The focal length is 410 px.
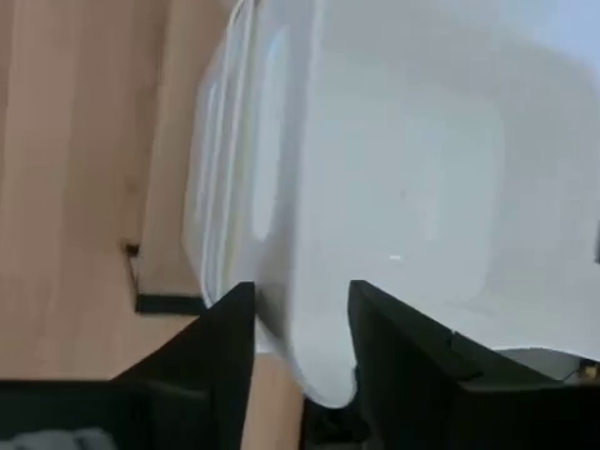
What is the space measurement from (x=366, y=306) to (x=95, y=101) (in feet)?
1.048

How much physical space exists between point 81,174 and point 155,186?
0.505 ft

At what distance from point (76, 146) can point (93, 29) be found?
0.097 m

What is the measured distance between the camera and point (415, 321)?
0.081m

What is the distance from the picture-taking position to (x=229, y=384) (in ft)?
0.221

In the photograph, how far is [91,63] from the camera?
1.040ft

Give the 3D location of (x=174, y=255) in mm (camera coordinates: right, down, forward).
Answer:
(-70, 17, 219)

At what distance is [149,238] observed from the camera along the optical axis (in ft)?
0.700

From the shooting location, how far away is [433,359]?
0.066 m

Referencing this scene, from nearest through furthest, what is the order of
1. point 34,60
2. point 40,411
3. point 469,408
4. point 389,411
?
point 40,411 < point 469,408 < point 389,411 < point 34,60

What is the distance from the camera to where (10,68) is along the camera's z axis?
0.958 feet

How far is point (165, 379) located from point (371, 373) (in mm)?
50

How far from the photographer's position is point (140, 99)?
13.27 inches

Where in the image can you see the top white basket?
[423, 163]

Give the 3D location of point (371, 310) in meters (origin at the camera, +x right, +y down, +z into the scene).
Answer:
(0.015, 0.018, 0.089)

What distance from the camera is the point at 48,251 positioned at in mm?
317

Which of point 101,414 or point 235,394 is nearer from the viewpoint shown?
point 101,414

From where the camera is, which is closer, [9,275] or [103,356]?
[9,275]
